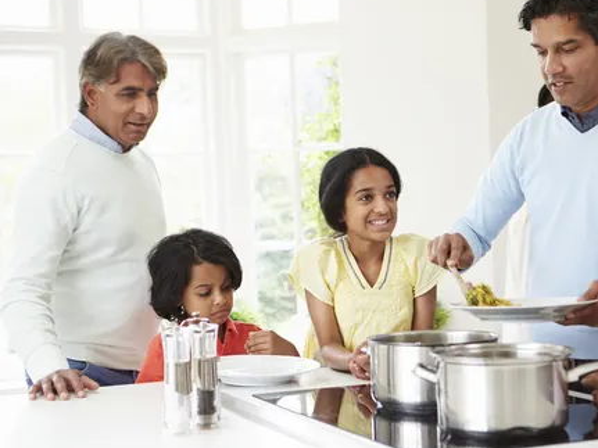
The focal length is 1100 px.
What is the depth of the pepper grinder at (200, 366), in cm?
187.6
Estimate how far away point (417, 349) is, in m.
1.886
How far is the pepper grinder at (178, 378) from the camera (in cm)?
185.5
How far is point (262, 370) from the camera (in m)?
2.369
